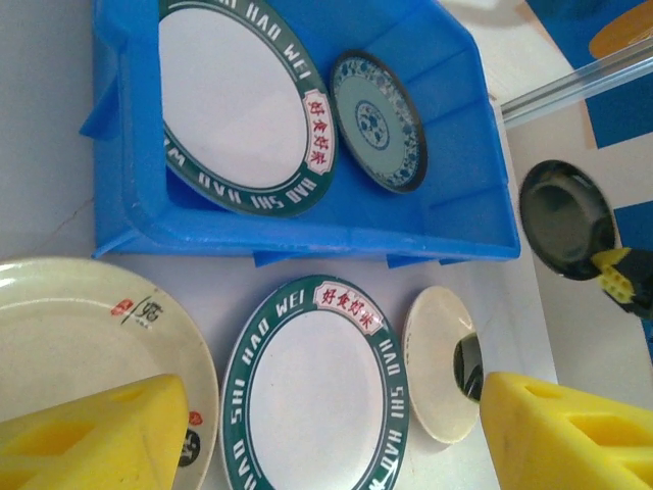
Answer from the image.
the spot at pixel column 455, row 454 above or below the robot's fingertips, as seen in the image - Below
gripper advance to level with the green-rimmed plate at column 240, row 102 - 22.7 cm
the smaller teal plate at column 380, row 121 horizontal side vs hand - Right
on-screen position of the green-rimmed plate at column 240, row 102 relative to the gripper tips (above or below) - Above
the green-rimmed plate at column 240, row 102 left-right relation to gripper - Left
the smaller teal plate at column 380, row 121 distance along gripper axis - 36.4 cm
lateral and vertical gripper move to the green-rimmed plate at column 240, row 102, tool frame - 6.4 cm to the left and 4.0 cm up
